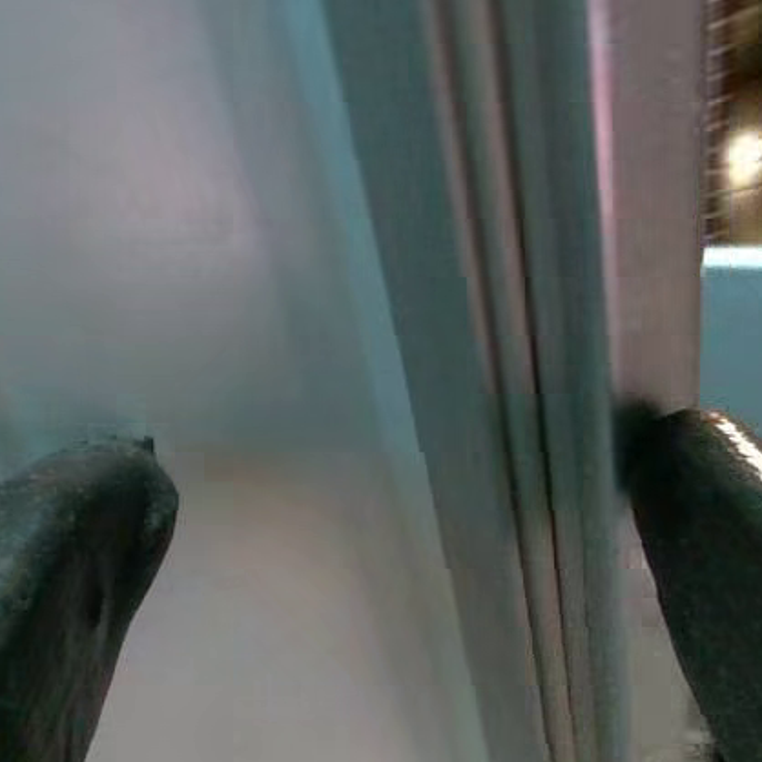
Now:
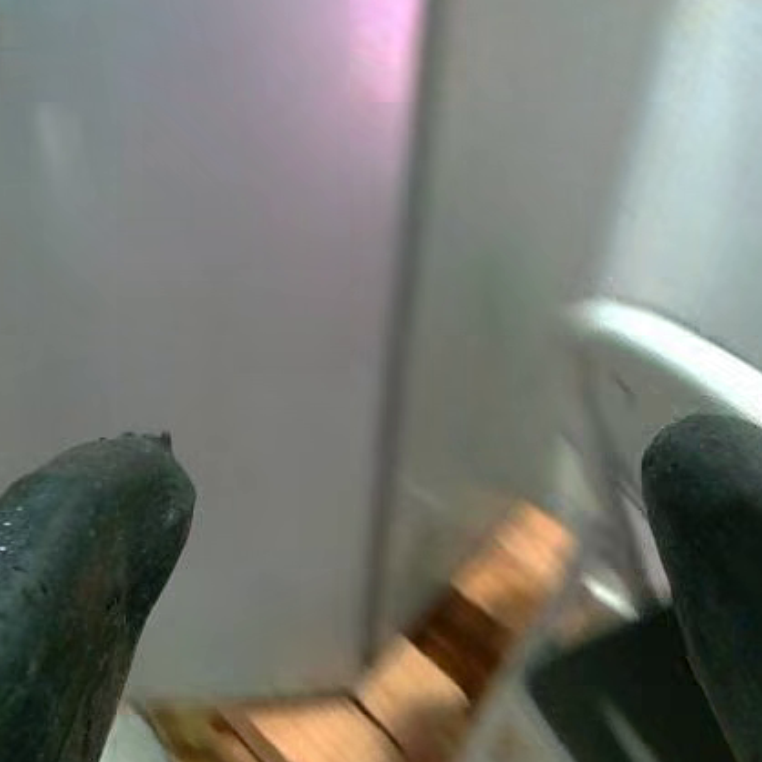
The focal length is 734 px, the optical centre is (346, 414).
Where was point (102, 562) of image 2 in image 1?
on the gripper
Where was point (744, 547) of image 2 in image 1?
on the gripper
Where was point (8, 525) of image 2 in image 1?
on the gripper
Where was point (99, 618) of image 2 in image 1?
on the gripper
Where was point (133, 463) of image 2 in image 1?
on the gripper
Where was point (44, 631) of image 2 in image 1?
on the gripper
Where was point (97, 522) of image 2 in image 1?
on the gripper
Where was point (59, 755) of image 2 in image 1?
on the gripper
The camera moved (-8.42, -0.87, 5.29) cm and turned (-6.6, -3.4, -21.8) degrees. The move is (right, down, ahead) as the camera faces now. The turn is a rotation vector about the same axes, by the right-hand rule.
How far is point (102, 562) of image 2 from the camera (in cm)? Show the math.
Same point in image 1: it moves with the camera, so can't triangulate
Depth ~ 7.3 cm
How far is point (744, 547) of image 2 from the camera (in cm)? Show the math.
Same point in image 1: it moves with the camera, so can't triangulate
Depth ~ 7.6 cm
